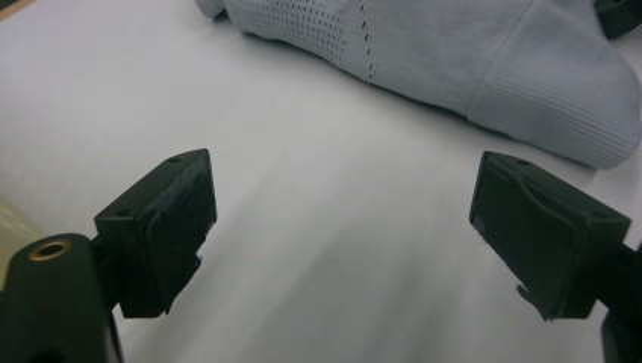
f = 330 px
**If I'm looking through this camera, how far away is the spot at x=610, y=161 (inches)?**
5.0 in from the camera.

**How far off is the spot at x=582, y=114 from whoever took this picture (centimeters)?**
Around 12.4 cm.

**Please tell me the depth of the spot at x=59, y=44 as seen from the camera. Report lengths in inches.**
Approximately 10.2 in.

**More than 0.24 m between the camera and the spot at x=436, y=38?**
no

